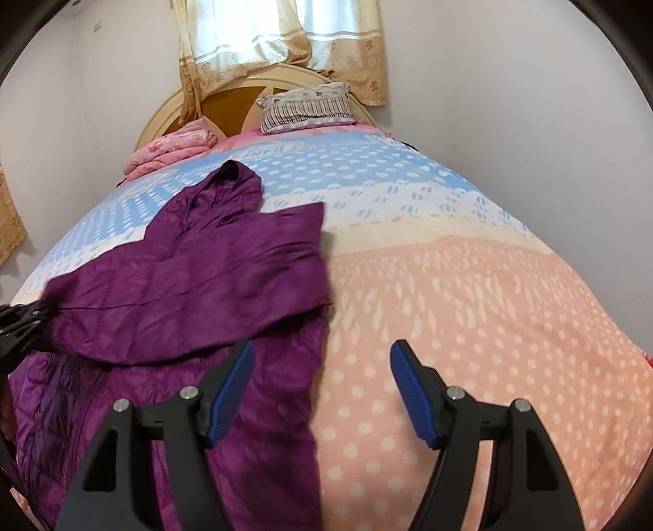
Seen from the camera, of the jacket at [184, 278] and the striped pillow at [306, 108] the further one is the striped pillow.
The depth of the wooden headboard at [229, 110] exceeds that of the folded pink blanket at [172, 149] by 25.4 centimetres.
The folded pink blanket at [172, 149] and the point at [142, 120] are 72.6 centimetres apart.
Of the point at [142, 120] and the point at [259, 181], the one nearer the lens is the point at [259, 181].
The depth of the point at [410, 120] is 145.9 centimetres.
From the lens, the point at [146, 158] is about 105.4 centimetres away.
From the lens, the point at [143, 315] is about 23.6 centimetres away.
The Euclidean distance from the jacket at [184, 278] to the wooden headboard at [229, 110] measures 162.5 centimetres.
